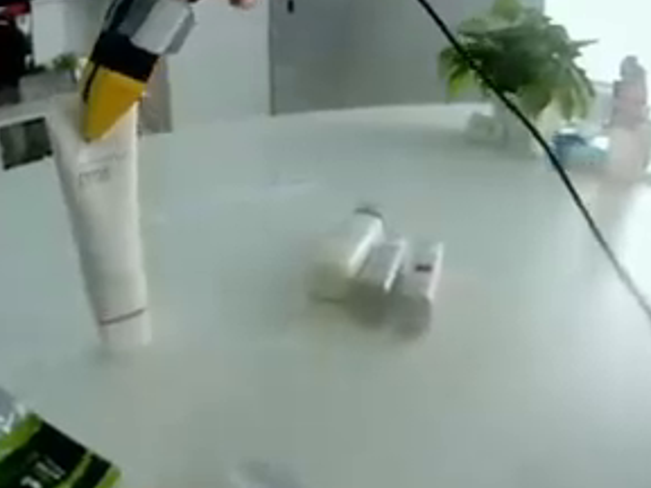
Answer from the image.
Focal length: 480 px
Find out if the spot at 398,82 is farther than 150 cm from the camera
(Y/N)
Y.
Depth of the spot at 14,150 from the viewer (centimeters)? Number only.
259.9
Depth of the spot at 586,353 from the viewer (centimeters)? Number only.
34.1
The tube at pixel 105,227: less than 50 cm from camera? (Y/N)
Y.
